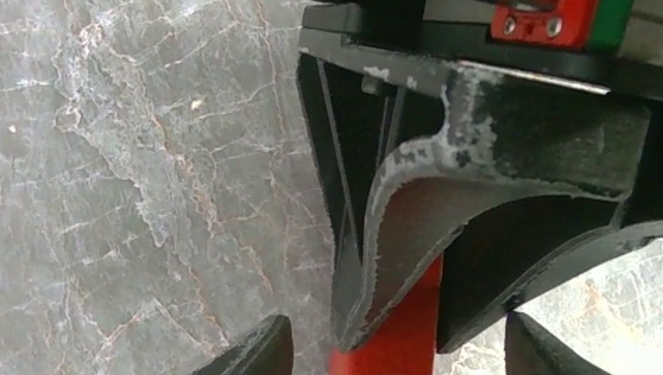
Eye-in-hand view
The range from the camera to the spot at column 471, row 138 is 6.9cm.
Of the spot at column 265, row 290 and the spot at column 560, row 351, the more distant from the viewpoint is the spot at column 265, row 290.
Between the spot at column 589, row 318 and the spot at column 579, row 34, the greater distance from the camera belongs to the spot at column 589, row 318.
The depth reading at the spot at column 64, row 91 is 26.4cm.
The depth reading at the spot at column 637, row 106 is 6.9cm.
